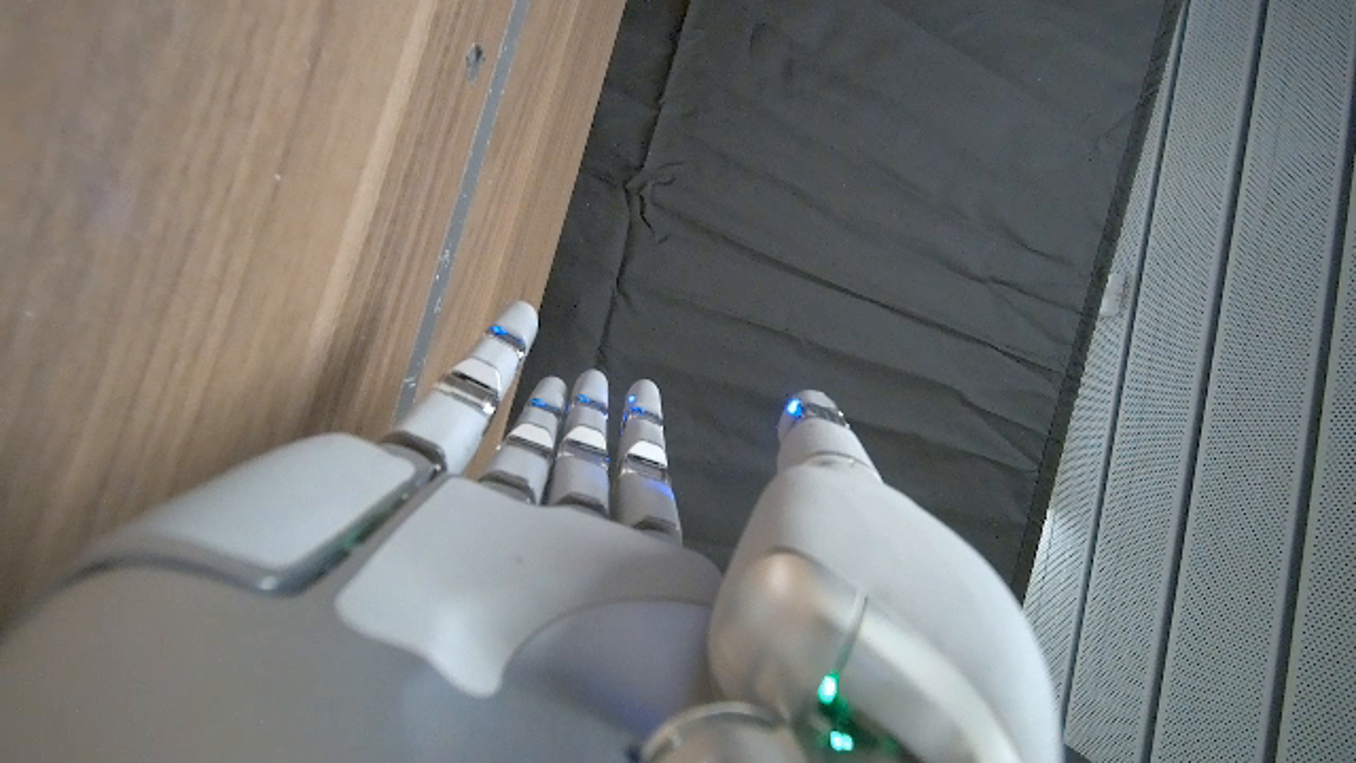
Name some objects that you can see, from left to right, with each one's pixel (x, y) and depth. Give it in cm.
1. black fabric sheet: [901, 213], 73.0 cm
2. grey perforated metal panel: [1056, 588], 144.4 cm
3. grey perforated metal panel: [1113, 687], 123.1 cm

